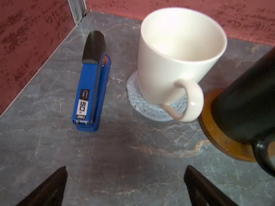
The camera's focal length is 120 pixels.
Compute the left/right, up/down and forward/back components of the move to the black cup at (254, 95), in the hand frame. Give it in millimeters. Just the number. Count right and down and forward as positive.
(137, -39, 54)
what's the forward distance to the blue stapler at (91, 92) from the fingertips along the gripper's pointing direction
Give it in millimeters. Just the number.
95
Are the gripper and the blue stapler at (91, 92) aligned to within 30 millimetres? Yes or no?
no
How much more must the gripper move forward for its fingers to be level with the brown disc at (221, 144)? Give it in millimeters. Just the number.
62
Work out how far left or right the brown disc at (221, 144) is from the claw. Give it in millimeters. Just the number. Count right as positive.
135
